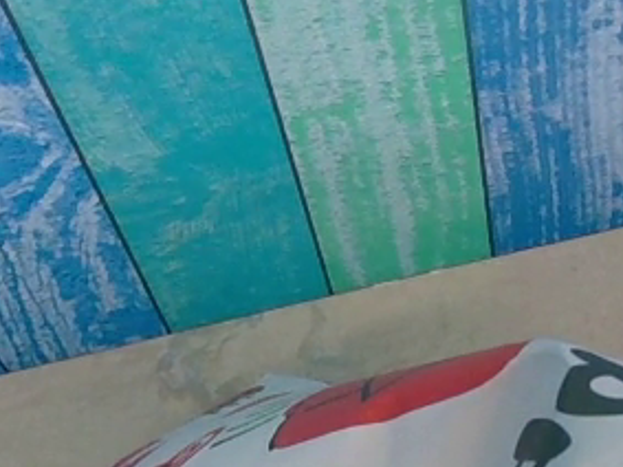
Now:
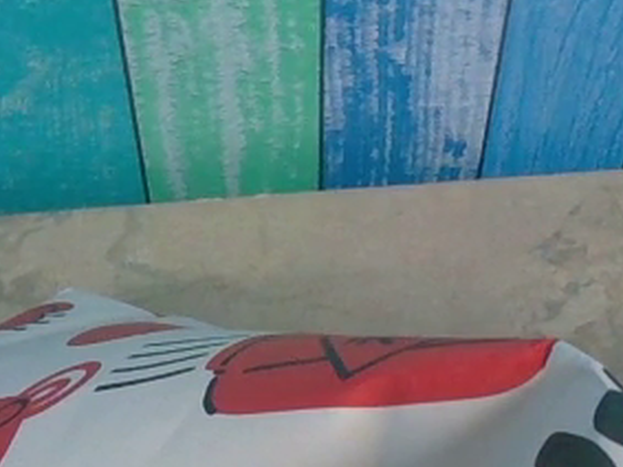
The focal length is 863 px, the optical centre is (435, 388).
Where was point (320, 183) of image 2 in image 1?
[492, 249]
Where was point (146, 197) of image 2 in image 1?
[328, 289]
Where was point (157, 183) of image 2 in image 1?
[337, 274]
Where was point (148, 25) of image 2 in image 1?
[311, 132]
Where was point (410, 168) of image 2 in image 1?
[581, 219]
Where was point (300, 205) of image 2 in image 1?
[474, 276]
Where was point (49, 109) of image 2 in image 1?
[233, 224]
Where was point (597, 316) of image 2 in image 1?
out of view
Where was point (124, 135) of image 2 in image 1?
[302, 235]
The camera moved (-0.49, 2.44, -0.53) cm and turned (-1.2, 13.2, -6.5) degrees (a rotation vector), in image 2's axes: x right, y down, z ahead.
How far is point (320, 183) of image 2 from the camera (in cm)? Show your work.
Match in image 1: (492, 249)
Lens distortion: small
Without the rotation = (492, 249) rotated by (1.2, -13.2, 6.5) degrees = (309, 225)
Parallax in y = 225 - 183 = 42 px
Pixels from centre = 225 - 388 = -163 px
Depth = (focal length * move down - pixels from centre * move ahead) / parallax = (863 * 2.44 - (-163) * (-0.53)) / 42 = (2105.72 - 86.39) / 42 = 2019.33 / 42 = 48.1 cm
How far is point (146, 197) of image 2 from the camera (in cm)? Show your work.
Match in image 1: (328, 289)
Lens distortion: small
Without the rotation = (328, 289) rotated by (1.2, -13.2, 6.5) degrees = (130, 241)
Parallax in y = 241 - 197 = 44 px
Pixels from centre = 241 - 388 = -147 px
Depth = (focal length * move down - pixels from centre * move ahead) / parallax = (863 * 2.44 - (-147) * (-0.53)) / 44 = (2105.72 - 77.91) / 44 = 2027.81 / 44 = 46.1 cm
